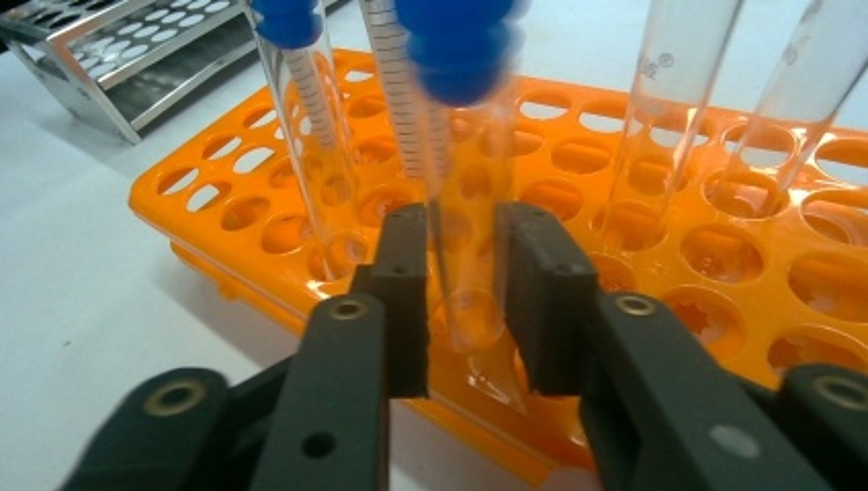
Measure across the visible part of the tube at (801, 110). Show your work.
Physical span ≈ 1.5 cm
Opposite edges: (766, 92), (827, 124)
Span in pixels = √((827 - 766)² + (124 - 92)²) = 69 px
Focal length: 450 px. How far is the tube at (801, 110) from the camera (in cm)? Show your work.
Depth = focal length × physical span / span in pixels = 450 × 1.5 / 69 = 9.8 cm
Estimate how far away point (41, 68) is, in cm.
30.3
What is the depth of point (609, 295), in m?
0.075
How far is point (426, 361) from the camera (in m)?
0.078
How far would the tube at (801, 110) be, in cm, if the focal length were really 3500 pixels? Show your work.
Depth = focal length × physical span / span in pixels = 3500 × 1.5 / 69 = 76.1 cm
